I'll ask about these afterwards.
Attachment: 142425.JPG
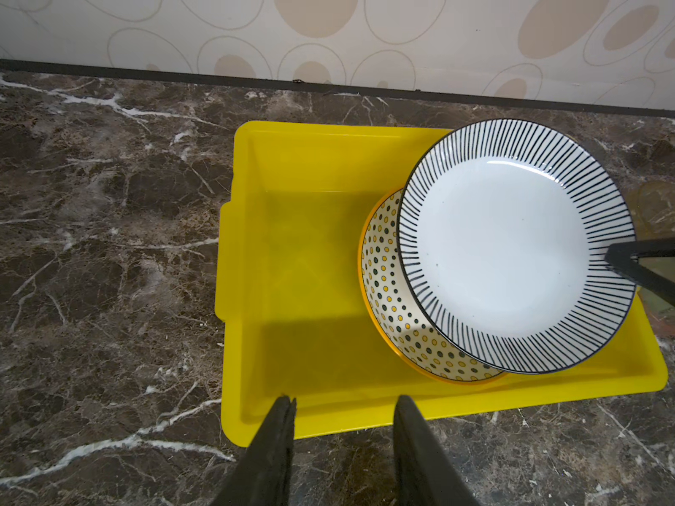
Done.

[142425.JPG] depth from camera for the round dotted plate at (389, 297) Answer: 11.2 inches.
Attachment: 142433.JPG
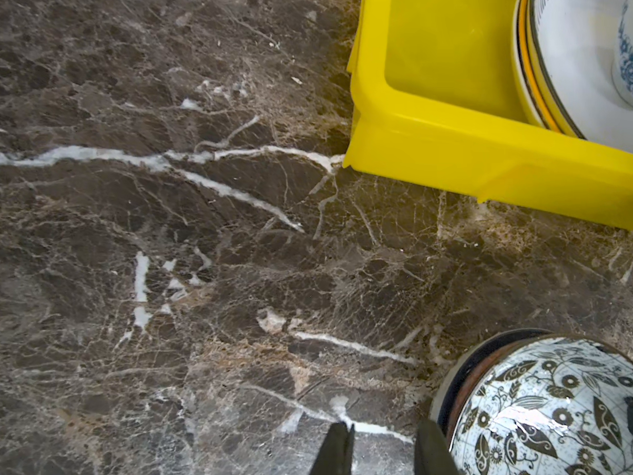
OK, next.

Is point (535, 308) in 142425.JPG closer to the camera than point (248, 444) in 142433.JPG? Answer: No.
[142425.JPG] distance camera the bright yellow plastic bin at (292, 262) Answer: 12.6 inches.
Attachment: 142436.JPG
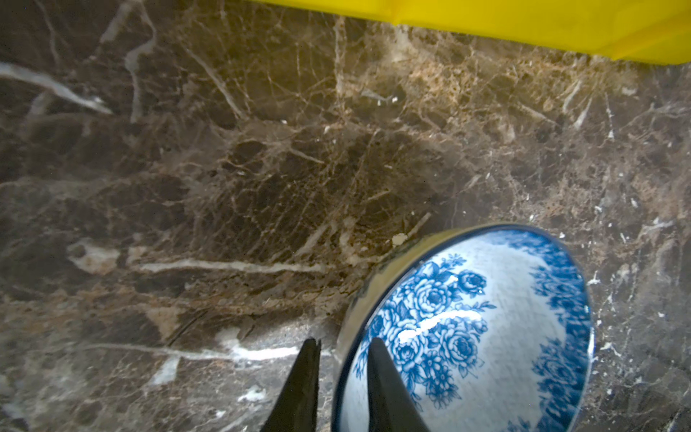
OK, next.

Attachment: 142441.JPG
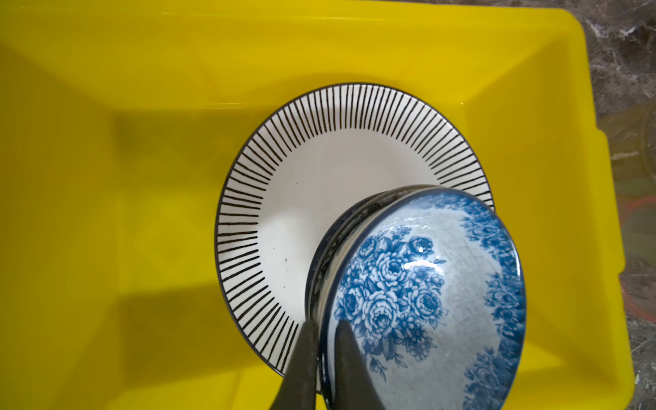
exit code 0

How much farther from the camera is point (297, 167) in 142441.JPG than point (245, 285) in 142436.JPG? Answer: 2.3 inches.
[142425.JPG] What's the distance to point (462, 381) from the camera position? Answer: 9.7 inches.
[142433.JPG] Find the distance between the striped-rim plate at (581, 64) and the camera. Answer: 9.4 inches.
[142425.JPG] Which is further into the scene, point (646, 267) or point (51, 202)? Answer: Point (51, 202).
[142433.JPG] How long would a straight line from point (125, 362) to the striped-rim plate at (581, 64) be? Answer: 14.0 inches.
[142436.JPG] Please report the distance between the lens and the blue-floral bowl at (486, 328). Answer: 5.1 inches.
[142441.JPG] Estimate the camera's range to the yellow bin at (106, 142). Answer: 7.3 inches.
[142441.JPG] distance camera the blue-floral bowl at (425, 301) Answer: 5.3 inches.
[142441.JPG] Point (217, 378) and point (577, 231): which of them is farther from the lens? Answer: Point (217, 378).
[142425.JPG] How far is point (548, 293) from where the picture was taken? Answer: 9.7 inches.
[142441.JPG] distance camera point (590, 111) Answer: 6.0 inches.
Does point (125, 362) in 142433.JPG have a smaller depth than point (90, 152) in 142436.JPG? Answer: No.
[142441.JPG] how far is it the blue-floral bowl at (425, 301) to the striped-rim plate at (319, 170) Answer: 4.3 inches.
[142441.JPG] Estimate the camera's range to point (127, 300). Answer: 7.3 inches.
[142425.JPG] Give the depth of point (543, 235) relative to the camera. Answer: 10.1 inches.
